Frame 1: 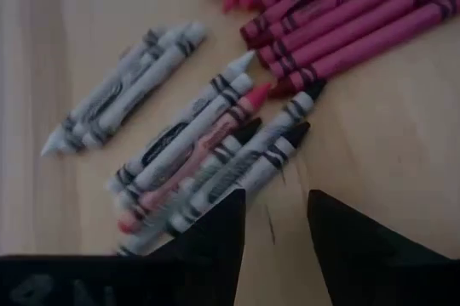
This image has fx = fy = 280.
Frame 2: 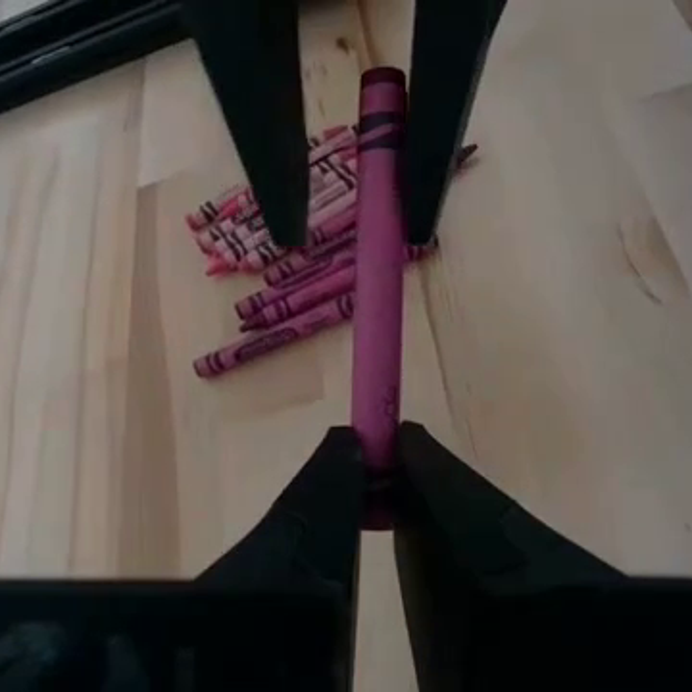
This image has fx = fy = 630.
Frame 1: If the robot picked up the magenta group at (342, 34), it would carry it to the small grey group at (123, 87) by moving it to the left in the frame.
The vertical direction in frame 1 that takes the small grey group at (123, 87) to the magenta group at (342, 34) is up.
